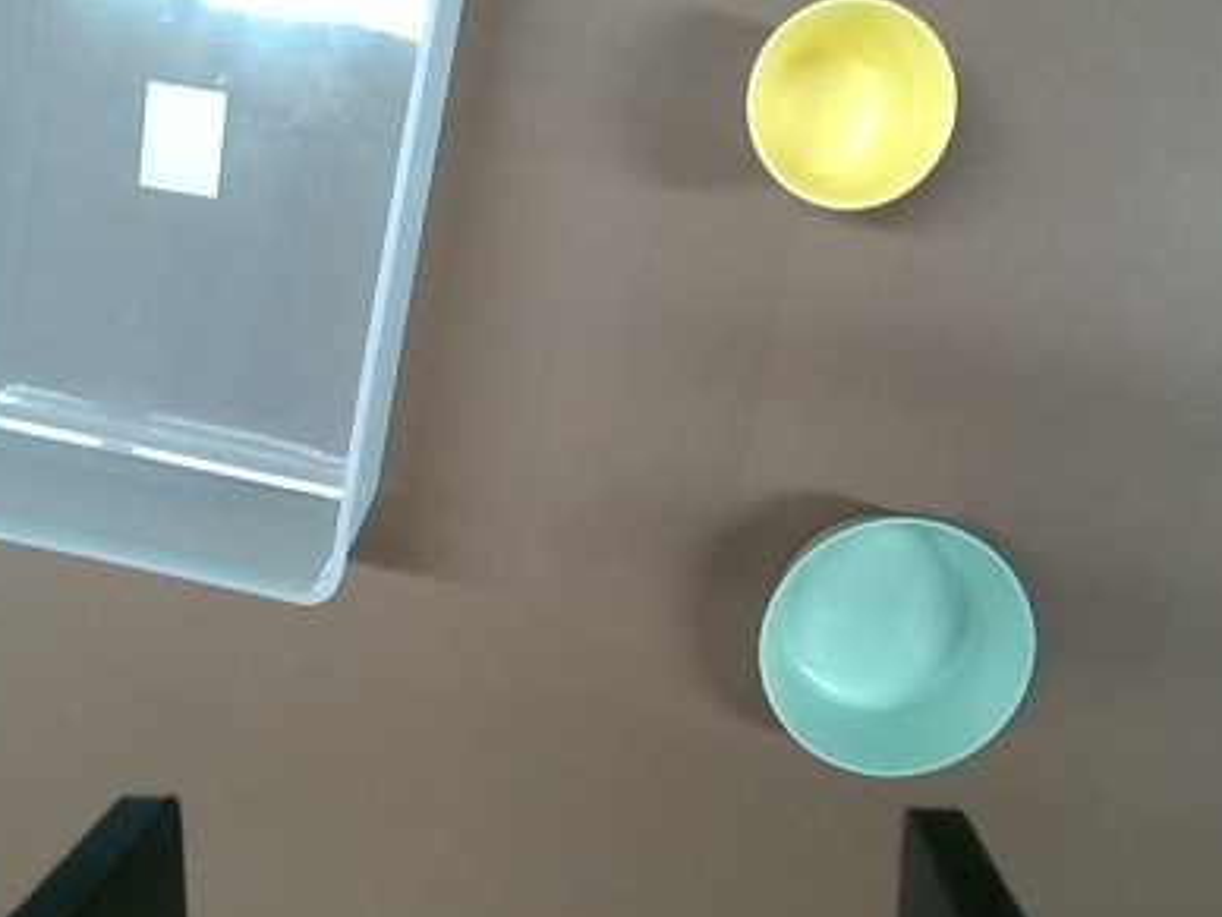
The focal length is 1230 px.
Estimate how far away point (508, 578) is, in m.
0.576
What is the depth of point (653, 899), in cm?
60.9
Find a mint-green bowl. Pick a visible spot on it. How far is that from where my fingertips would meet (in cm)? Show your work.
Where the fingertips would meet: pixel (544, 875), depth ≈ 16.4 cm
Mint-green bowl: pixel (899, 647), depth ≈ 57.7 cm
Forward = object depth − fingertip depth = 57.7 − 16.4 = 41.3 cm
Right of the fingertips ≈ 14.2 cm
Down from the fingertips ≈ 4.8 cm
Total distance = √(forward² + right² + down²) = √(41.3² + 14.2² + 4.8²) = 43.9 cm
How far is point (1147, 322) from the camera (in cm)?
54.6
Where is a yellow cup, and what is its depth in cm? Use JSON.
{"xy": [855, 105], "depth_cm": 52.5}
